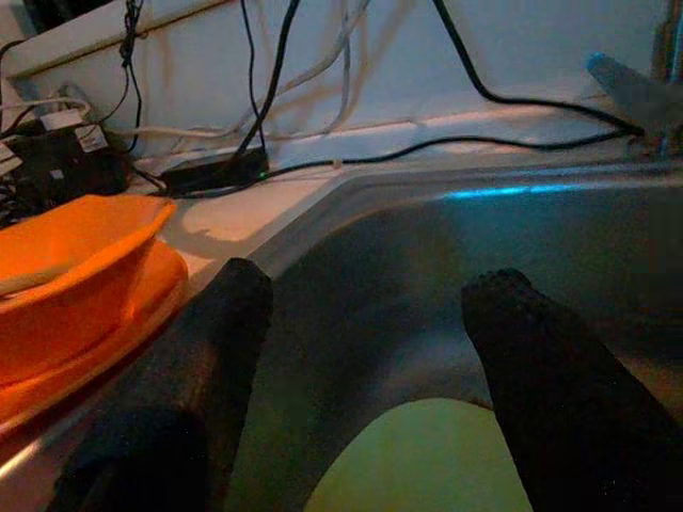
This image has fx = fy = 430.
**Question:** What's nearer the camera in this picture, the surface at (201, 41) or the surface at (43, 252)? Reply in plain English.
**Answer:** Of the surface at (201, 41) and the surface at (43, 252), the lower depth value goes to the surface at (43, 252).

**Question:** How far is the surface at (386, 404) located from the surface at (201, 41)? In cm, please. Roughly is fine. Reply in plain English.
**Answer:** The straight-line distance between the surface at (386, 404) and the surface at (201, 41) is 46 cm.

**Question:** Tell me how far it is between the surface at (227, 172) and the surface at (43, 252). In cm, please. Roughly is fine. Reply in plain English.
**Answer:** A straight line from the surface at (227, 172) to the surface at (43, 252) would be 24 cm long.

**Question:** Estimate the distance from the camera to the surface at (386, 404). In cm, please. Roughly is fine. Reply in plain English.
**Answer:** The surface at (386, 404) lies at roughly 34 cm from the camera.

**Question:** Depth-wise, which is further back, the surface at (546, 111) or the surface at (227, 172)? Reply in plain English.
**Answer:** Checking the surface at (546, 111) against the surface at (227, 172), the farther from the camera turns out to be the surface at (227, 172).

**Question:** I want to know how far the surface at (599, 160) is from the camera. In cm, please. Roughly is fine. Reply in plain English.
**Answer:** Along the camera's viewing axis, the surface at (599, 160) is 32 cm out.

